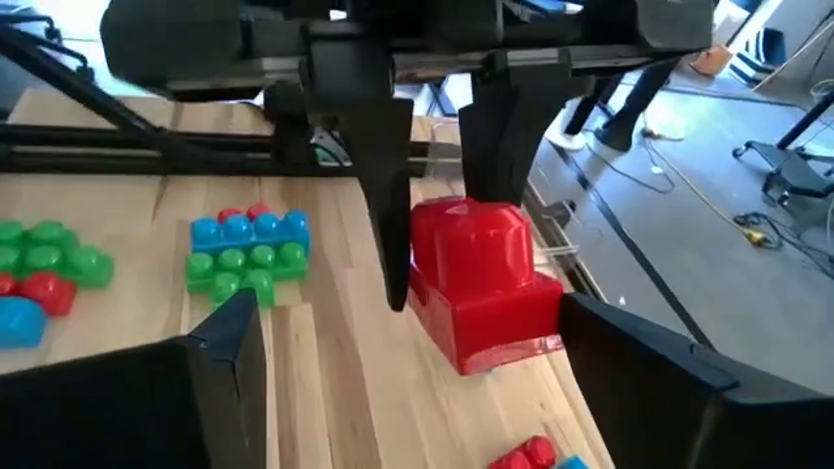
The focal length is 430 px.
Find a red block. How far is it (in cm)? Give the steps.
Pixel: (44, 288)
Edge pixels: (41, 305), (56, 275)
Size in pixels = √((56 − 41)² + (305 − 275)²) = 34 px
True size ≈ 2.9 cm
Distance = focal length × true size ÷ size in pixels = 430 × 2.9 ÷ 34 = 36.7 cm
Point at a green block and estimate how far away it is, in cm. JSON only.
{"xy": [258, 278], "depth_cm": 45.0}
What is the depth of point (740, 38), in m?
4.08
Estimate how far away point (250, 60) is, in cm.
11.3
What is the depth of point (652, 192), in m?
2.56
